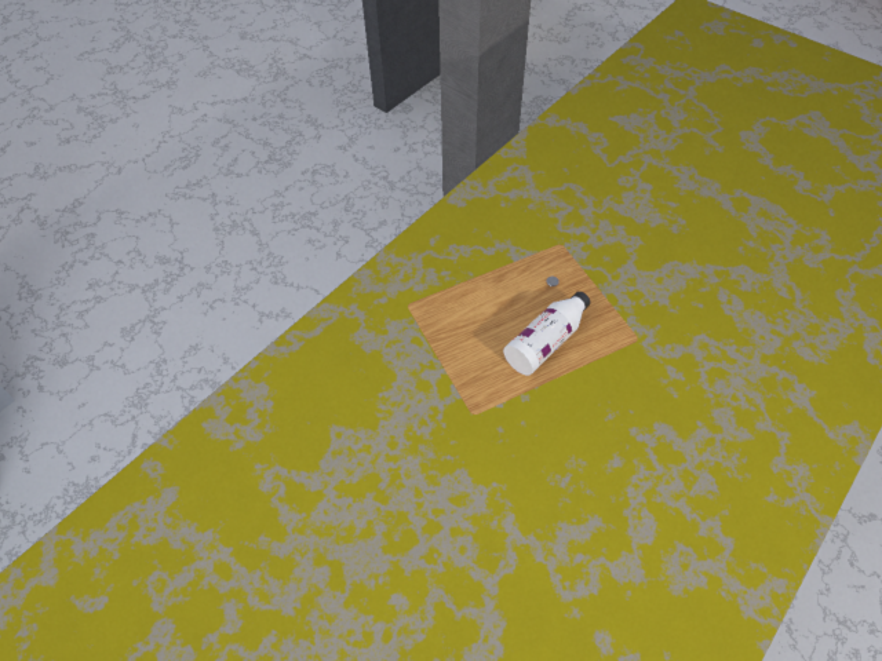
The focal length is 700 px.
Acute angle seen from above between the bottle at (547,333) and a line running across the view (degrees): 46 degrees
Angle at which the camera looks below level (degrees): 54 degrees
